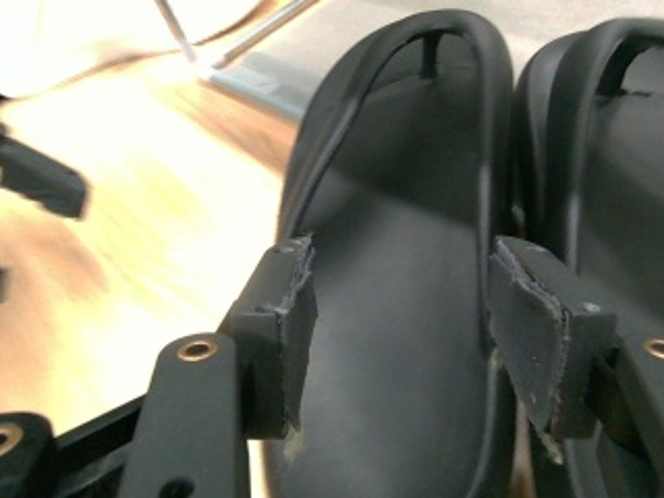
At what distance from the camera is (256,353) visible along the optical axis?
0.237 ft

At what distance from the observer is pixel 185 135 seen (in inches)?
13.02

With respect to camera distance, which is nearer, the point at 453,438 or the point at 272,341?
the point at 272,341

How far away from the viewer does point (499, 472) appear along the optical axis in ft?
0.393

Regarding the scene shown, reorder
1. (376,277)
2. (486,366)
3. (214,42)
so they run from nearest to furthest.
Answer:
(486,366) < (376,277) < (214,42)

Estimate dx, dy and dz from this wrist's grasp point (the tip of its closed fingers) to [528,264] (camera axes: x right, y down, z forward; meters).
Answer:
(0.019, -0.004, -0.029)

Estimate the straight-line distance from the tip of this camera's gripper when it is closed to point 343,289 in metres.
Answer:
0.077

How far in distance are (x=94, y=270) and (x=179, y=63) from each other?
21.8cm

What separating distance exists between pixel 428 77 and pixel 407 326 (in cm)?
13.2

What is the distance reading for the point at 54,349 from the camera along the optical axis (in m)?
0.243

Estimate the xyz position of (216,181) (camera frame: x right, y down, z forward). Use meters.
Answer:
(-0.072, -0.043, 0.290)

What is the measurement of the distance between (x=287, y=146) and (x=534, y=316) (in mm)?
238

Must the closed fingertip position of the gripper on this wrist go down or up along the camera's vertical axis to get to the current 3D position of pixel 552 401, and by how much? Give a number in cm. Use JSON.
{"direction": "down", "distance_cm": 1.8}

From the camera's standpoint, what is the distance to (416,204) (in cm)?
19.0

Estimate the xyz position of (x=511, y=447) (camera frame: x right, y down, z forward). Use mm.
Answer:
(52, 57, 126)

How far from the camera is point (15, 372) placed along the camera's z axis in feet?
0.790

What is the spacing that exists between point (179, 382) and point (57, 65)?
1.515 ft

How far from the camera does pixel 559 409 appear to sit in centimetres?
6.9

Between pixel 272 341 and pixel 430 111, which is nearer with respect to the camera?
pixel 272 341

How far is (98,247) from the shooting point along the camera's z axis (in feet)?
0.927

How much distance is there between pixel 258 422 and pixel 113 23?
439 mm

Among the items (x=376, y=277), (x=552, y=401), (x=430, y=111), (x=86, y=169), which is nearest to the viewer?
(x=552, y=401)

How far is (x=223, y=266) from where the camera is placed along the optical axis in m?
0.246

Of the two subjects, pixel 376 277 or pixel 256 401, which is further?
pixel 376 277

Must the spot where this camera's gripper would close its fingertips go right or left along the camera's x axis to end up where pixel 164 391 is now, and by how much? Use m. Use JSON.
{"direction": "left", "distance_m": 0.040}

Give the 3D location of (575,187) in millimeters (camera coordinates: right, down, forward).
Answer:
(79, -20, 141)

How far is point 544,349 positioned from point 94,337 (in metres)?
0.232
